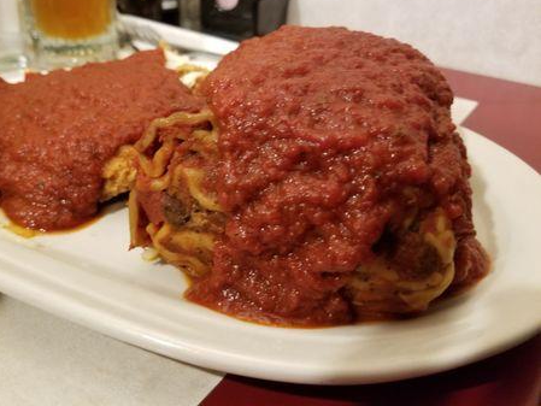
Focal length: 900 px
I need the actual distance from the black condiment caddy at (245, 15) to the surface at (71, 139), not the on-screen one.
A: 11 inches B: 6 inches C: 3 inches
A: 11 inches
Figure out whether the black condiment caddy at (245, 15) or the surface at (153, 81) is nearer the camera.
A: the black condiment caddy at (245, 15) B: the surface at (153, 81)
B: the surface at (153, 81)
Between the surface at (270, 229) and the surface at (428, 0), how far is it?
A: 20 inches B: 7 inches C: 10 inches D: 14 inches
D: 14 inches
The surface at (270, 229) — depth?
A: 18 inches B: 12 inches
A: 18 inches
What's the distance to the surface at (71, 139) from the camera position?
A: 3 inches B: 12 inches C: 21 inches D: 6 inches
C: 21 inches
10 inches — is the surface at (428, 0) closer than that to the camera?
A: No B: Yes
A: No
